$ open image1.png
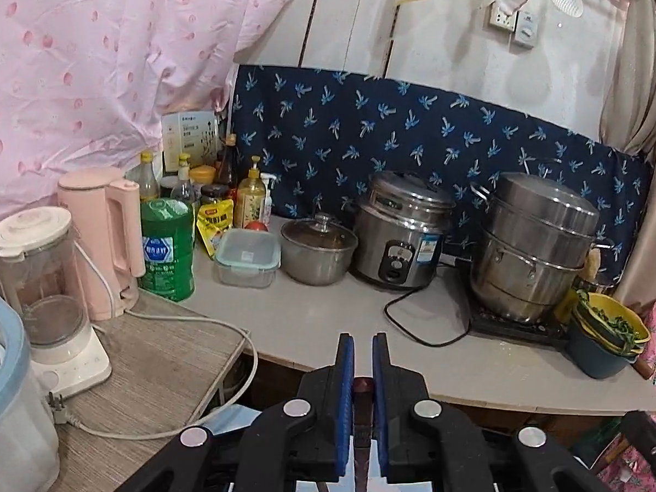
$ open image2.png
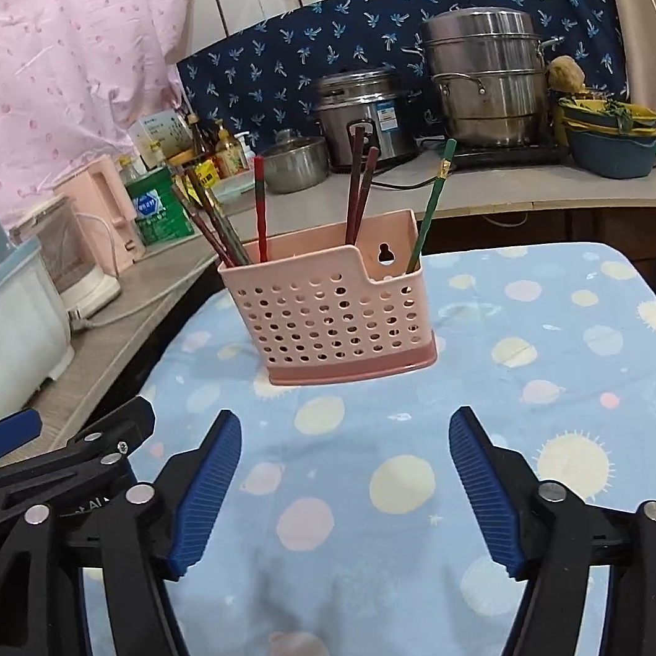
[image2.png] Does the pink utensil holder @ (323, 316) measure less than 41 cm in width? yes
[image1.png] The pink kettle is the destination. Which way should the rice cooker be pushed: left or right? left
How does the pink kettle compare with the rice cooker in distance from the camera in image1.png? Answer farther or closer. closer
